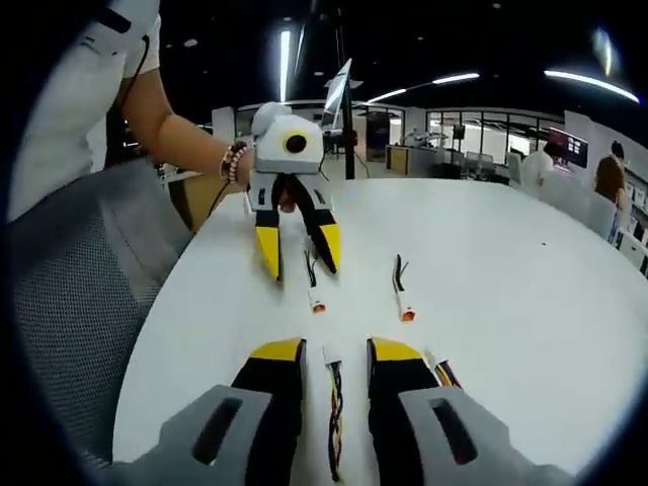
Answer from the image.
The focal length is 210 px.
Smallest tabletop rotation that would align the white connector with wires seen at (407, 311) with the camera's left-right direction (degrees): 76
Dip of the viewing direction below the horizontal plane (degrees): 28
